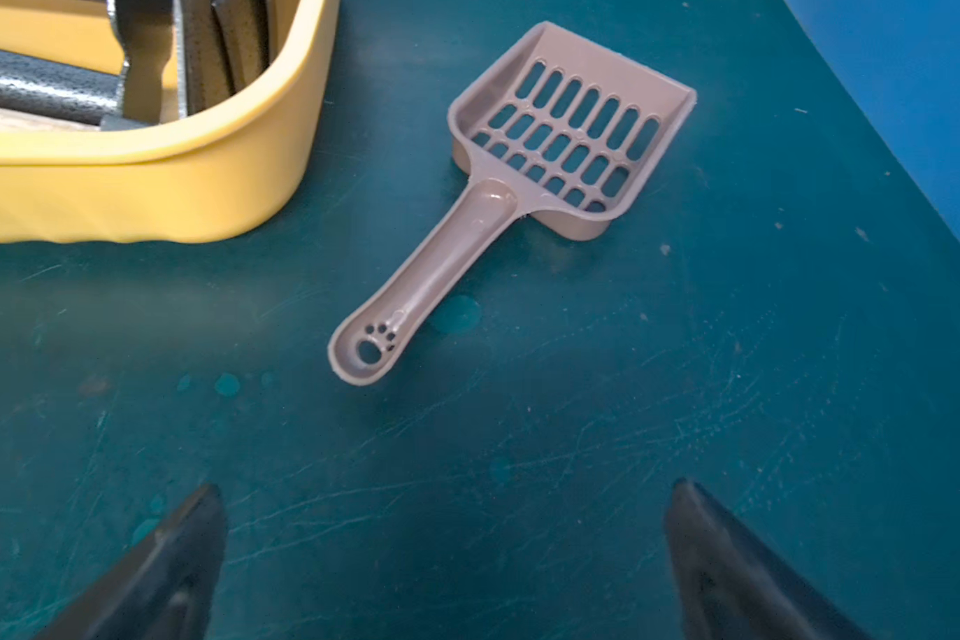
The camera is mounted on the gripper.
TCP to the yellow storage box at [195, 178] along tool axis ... 0.082m
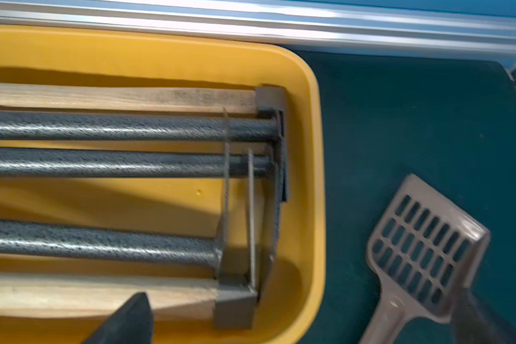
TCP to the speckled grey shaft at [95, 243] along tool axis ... 0.124m
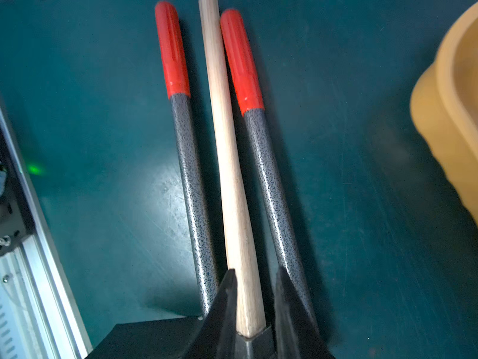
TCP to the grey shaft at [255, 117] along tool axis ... 0.148m
